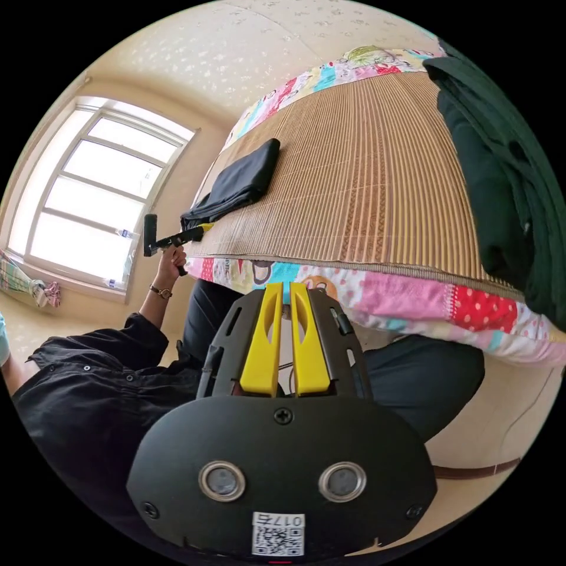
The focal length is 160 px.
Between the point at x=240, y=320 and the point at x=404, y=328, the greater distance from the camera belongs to the point at x=404, y=328.
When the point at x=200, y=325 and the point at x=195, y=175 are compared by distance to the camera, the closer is the point at x=200, y=325.
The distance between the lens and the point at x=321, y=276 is 0.221 metres.
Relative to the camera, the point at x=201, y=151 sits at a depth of 1.166 metres.
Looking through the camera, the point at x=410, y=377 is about 0.151 metres away.
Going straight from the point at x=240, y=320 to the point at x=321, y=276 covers 0.158 metres.
